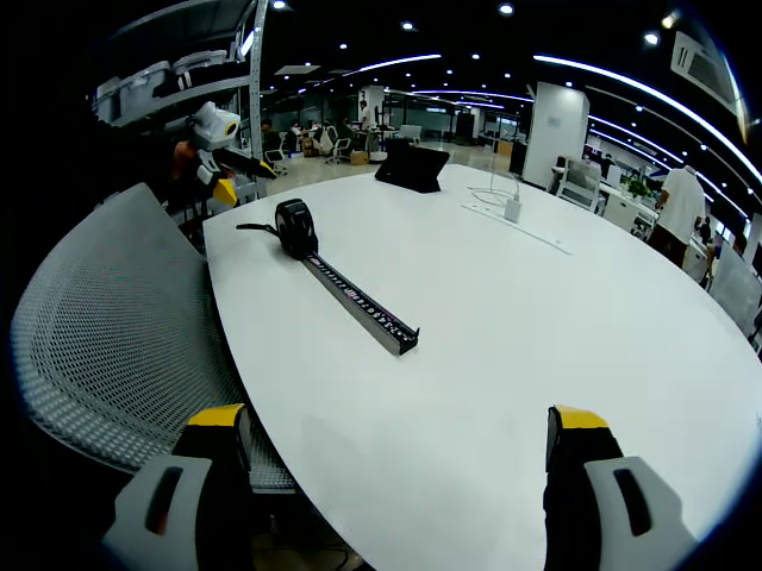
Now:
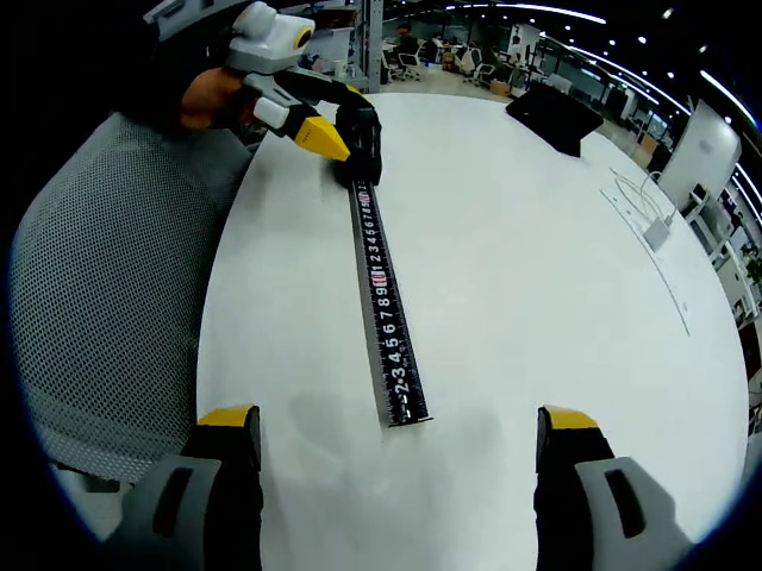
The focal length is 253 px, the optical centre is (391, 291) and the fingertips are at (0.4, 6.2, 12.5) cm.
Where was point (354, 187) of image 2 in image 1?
[305, 257]
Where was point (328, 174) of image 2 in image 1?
[278, 254]
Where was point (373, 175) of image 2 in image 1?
[313, 247]
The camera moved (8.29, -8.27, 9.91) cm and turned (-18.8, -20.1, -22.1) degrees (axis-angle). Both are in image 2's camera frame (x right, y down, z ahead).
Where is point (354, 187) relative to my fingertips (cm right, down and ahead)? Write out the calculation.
Same point in image 1: (305, 257)
Lens distortion: small
Corrected for the turn = (305, 257) rotated by (18.8, 20.1, 22.1) degrees = (428, 154)
Disparity in x = 428 - 354 = 74 px
Pixels from centre = 428 - 391 = 37 px
Depth = (focal length × move right - pixels from centre × move ahead) / disparity = (253 × 8.29 - 37 × 9.91) / 74 = (2097.37 - 366.67) / 74 = 1730.7 / 74 = 23.4 cm
Right of the camera ≈ -3.7 cm
Down from the camera ≈ -10.4 cm
Offset = (right, down, depth) - fingertips = (-3.7, -10.4, 23.4) - (0.4, 6.2, 12.5) = (-4.1, -16.6, 10.9) cm
If I closed now, would that point be between the fingertips? no
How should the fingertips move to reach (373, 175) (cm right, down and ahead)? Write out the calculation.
Same point in image 1: (313, 247)
Lens distortion: small
Corrected for the turn = (313, 247) rotated by (18.8, 20.1, 22.1) degrees = (440, 145)
Disparity in x = 440 - 373 = 67 px
Pixels from centre = 440 - 391 = 49 px
Depth = (focal length × move right - pixels from centre × move ahead) / disparity = (253 × 8.29 - 49 × 9.91) / 67 = (2097.37 - 485.59) / 67 = 1611.78 / 67 = 24.1 cm
Right of the camera ≈ -1.9 cm
Down from the camera ≈ -12.1 cm
Offset = (right, down, depth) - fingertips = (-1.9, -12.1, 24.1) - (0.4, 6.2, 12.5) = (-2.3, -18.3, 11.6) cm
If I closed now, would that point be between the fingertips? no
